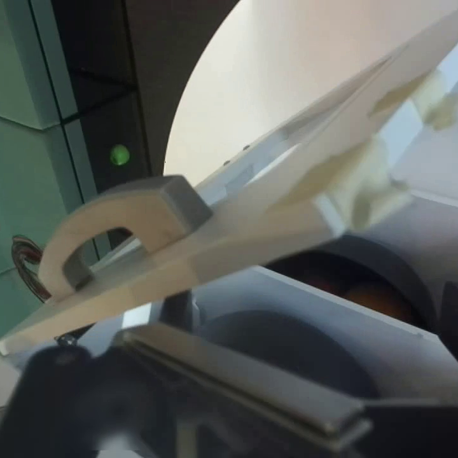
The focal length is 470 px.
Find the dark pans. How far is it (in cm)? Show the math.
Position in the image: (298, 336)
Edges: (219, 316), (369, 374)
Size in pixels = √((369 − 219)² + (374 − 316)²) = 161 px
Actual size ≈ 10.2 cm
Depth = focal length × actual size ÷ size in pixels = 470 × 10.2 ÷ 161 = 29.8 cm
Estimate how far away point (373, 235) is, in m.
0.394
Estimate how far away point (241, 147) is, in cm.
55.6
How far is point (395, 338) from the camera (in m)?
0.274
